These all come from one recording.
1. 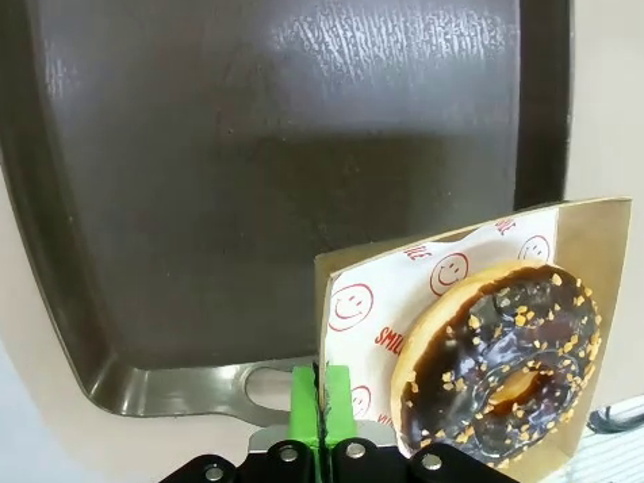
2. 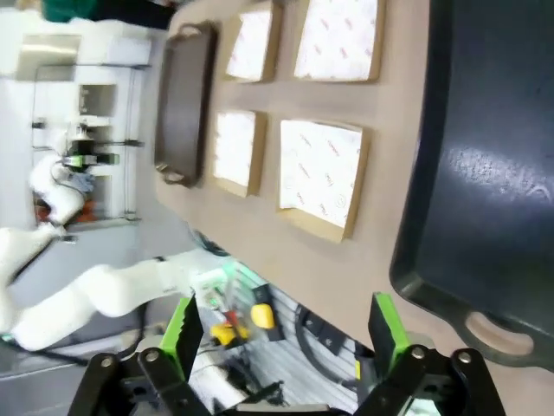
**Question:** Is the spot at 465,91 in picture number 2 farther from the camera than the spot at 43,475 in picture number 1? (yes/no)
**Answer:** No

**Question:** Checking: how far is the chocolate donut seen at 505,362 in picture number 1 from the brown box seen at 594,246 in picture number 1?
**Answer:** 2.6 inches

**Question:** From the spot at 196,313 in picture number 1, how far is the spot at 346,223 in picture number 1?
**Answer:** 4.0 inches

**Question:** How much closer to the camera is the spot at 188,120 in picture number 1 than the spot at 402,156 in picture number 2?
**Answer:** 3.8 inches

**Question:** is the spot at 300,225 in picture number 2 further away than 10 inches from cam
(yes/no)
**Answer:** Yes

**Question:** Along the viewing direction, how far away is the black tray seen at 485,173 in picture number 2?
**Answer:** 10.2 inches

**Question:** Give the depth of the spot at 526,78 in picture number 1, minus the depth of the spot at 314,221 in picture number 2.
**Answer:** -7.9 inches

